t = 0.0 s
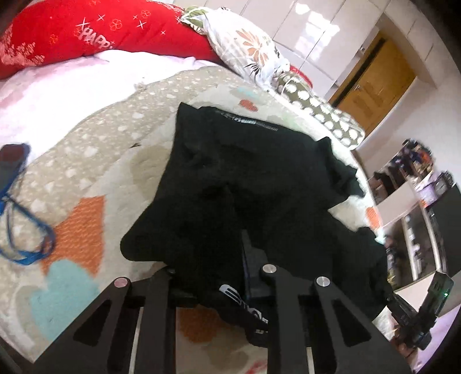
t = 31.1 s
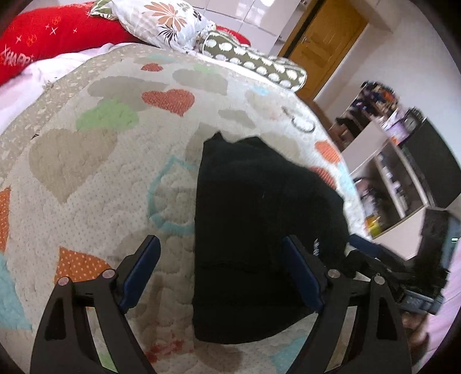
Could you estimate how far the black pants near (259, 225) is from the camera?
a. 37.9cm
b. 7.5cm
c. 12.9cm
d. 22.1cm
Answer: c.
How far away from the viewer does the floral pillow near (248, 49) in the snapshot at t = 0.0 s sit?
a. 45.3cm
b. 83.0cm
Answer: a.
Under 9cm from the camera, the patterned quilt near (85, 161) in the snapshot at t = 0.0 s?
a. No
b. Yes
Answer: a.
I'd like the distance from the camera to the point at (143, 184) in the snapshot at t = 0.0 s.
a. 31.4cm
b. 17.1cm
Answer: b.
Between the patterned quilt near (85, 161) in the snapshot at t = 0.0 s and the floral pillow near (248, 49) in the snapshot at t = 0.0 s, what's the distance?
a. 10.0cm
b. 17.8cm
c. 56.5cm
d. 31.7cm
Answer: c.
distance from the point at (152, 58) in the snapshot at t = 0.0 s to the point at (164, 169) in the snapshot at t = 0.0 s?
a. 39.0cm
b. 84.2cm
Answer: a.
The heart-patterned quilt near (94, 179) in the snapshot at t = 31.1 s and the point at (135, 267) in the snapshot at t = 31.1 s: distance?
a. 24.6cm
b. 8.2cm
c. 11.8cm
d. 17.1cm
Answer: c.
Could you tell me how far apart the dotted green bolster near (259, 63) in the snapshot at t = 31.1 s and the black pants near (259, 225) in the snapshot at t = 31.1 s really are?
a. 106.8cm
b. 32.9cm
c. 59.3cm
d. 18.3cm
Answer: c.
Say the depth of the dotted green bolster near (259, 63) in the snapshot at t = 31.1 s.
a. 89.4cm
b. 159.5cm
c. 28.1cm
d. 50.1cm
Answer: d.
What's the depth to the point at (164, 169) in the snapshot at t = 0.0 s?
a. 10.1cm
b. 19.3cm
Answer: b.
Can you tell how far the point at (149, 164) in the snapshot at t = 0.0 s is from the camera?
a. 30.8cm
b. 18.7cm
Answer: b.
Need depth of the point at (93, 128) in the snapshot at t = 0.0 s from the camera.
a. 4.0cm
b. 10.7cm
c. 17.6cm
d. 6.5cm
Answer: c.
